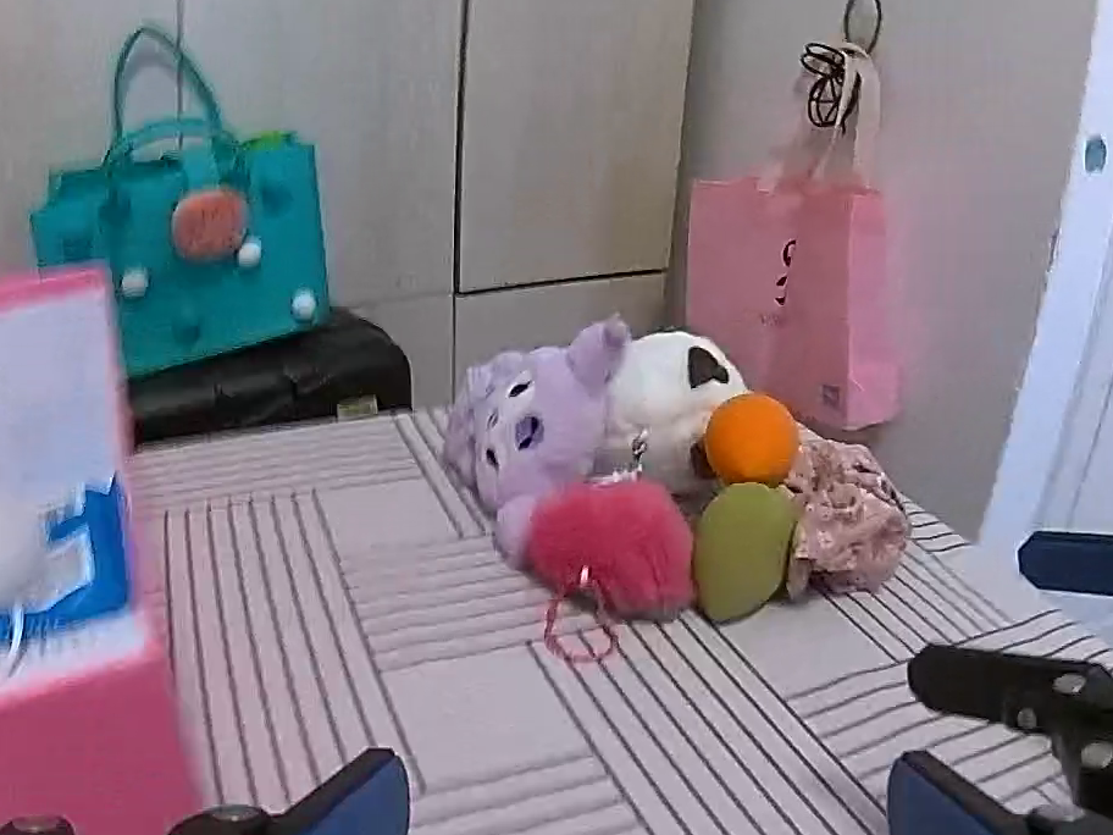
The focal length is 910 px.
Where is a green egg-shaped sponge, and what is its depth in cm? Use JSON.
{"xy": [743, 534], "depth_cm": 34.6}
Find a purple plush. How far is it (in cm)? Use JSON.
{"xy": [526, 418], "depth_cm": 37.7}
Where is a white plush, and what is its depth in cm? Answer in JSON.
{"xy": [676, 380], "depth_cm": 39.3}
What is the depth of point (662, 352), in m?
0.40
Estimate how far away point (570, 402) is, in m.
0.37
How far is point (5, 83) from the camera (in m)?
0.70
